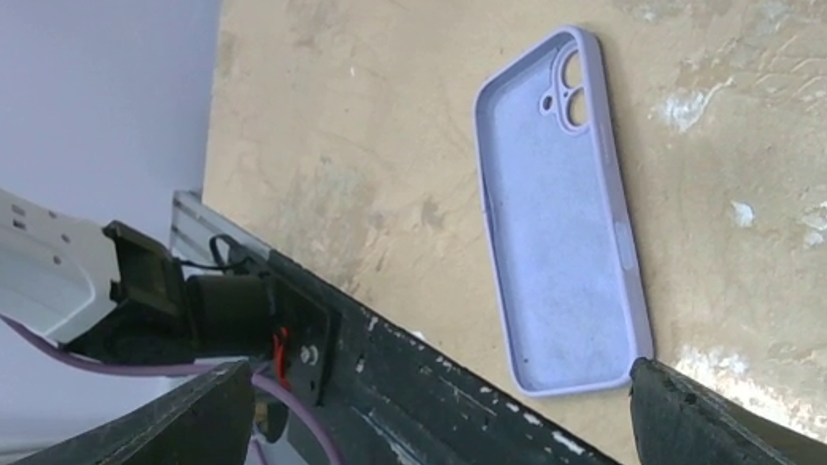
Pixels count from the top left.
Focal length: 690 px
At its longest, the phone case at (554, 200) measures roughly 6 in.
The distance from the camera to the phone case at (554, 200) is 12 in.
